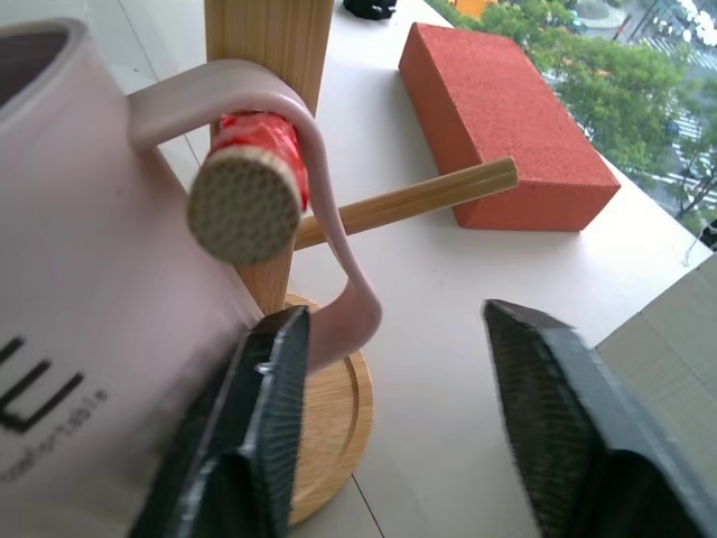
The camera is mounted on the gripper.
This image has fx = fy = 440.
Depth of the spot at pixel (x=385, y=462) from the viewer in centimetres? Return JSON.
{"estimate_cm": 19.1}
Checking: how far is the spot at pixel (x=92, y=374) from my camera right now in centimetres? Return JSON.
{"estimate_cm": 6.2}
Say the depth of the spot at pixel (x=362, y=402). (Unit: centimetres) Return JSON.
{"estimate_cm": 19.6}
